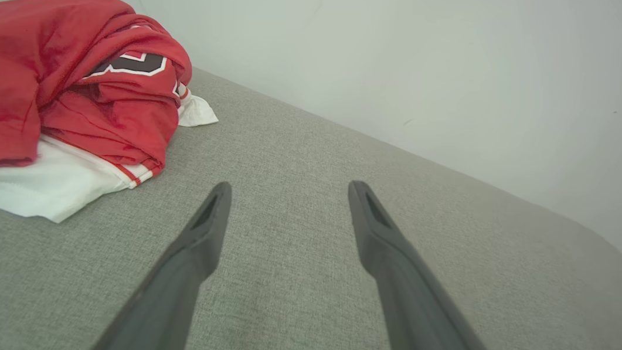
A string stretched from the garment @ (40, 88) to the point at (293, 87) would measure 46.1 centimeters.
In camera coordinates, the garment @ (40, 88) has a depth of 18.9 centimeters.
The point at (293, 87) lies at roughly 60.2 centimeters from the camera.
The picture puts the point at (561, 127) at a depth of 63.5 centimeters.
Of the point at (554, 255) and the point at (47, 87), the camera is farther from the point at (554, 255).
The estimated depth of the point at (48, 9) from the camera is 18.9 centimeters.
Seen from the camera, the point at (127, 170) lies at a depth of 19.8 centimeters.
